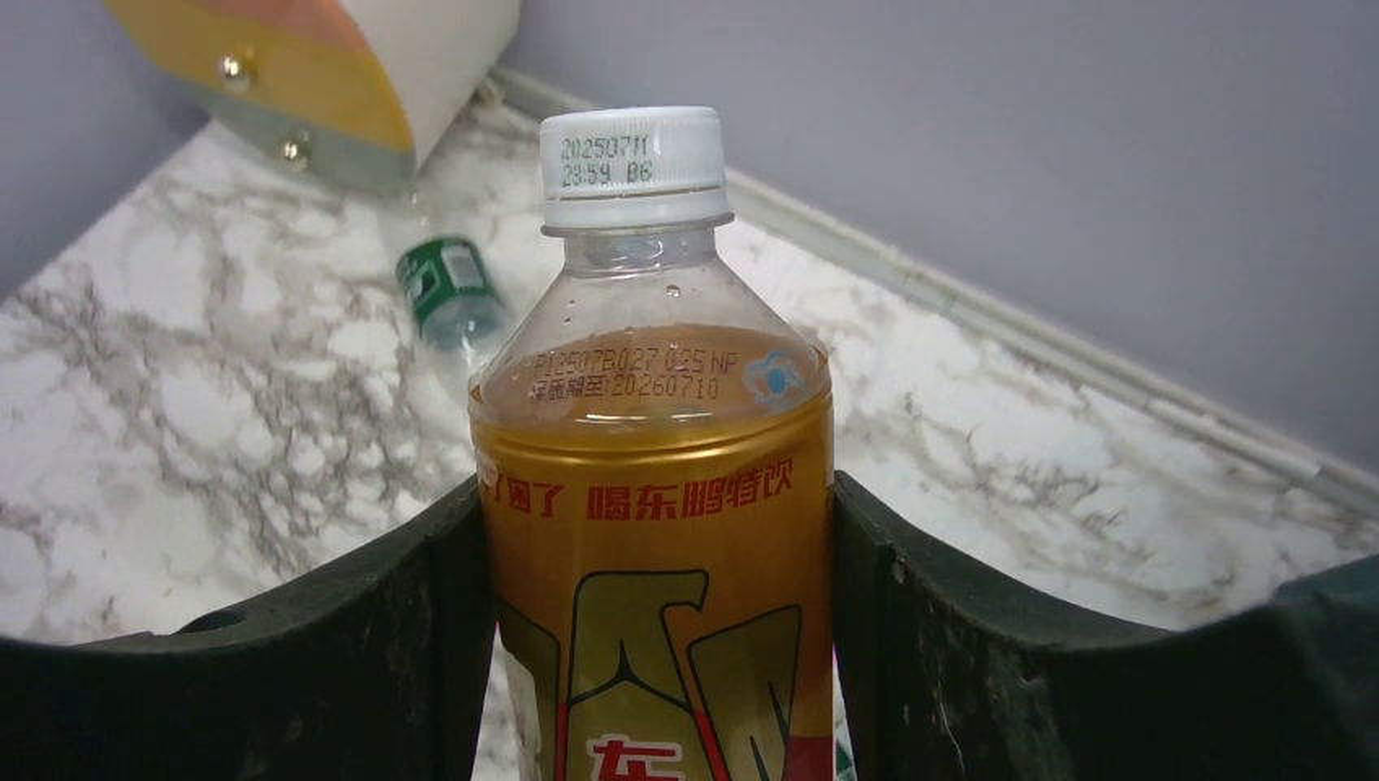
From the camera's view, relative to the label, the bottle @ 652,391 is on the right.
Toward the wide white cap @ 630,158, the bottle must move in the image in this vertical direction: up.
toward the bottle, the camera-relative depth direction for the label: closer
the wide white cap @ 630,158 is the destination; in depth from the camera, the label goes closer
